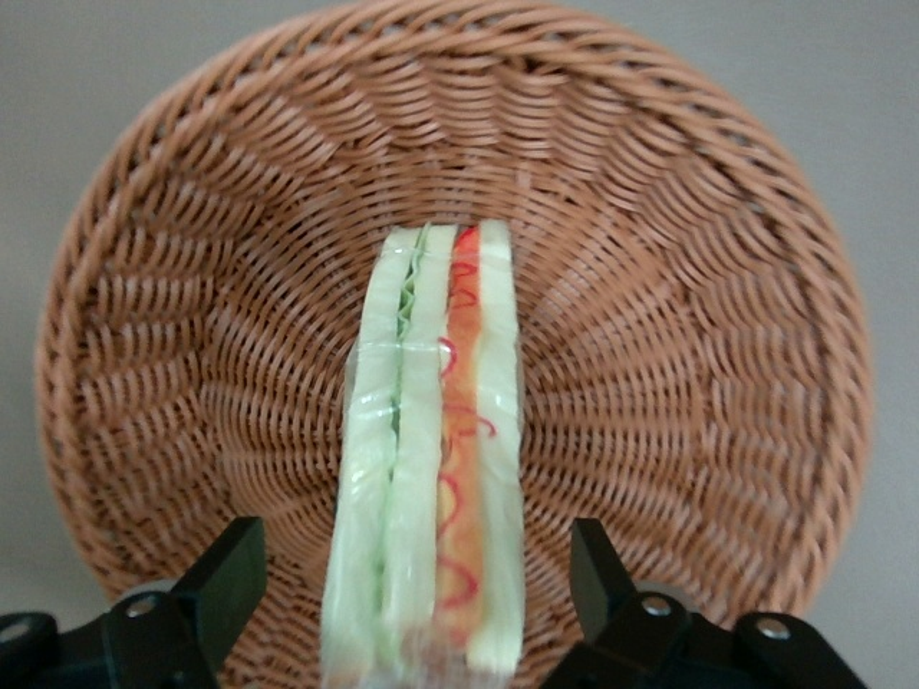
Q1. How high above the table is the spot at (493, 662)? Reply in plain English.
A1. It's 127 mm up.

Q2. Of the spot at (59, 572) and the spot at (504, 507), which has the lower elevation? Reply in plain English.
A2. The spot at (59, 572) is lower.

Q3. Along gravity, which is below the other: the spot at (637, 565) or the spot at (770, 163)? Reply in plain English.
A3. The spot at (637, 565) is lower.

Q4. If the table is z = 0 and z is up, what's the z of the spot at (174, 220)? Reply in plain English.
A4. Its height is 39 mm.

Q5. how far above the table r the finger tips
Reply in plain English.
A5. The tips are 91 mm up.

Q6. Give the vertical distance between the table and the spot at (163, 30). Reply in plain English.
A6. It's 0 mm up.

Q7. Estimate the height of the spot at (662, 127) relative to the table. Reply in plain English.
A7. It's 47 mm up.

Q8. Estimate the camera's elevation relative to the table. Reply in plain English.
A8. It's 236 mm up.

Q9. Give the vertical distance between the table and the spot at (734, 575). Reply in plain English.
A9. Its height is 40 mm.

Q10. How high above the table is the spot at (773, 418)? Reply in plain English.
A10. Its height is 35 mm.

